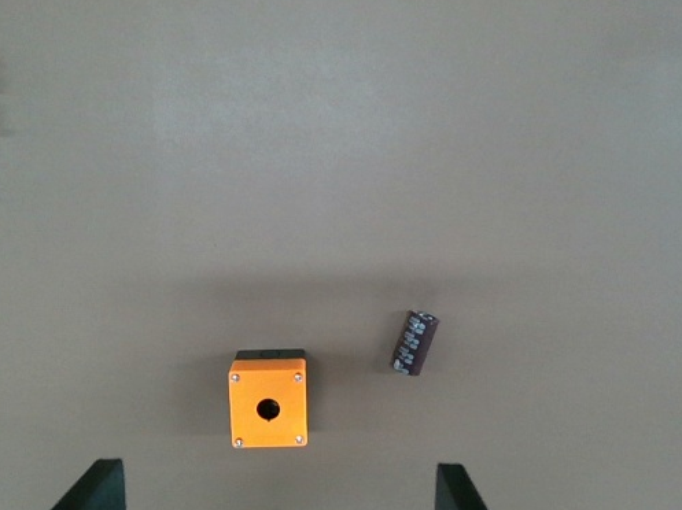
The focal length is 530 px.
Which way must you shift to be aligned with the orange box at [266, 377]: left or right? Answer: Left
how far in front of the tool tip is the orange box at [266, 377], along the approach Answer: 32.8 centimetres
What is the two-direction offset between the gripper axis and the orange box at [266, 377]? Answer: Left 3.6 centimetres, then down 6.7 centimetres
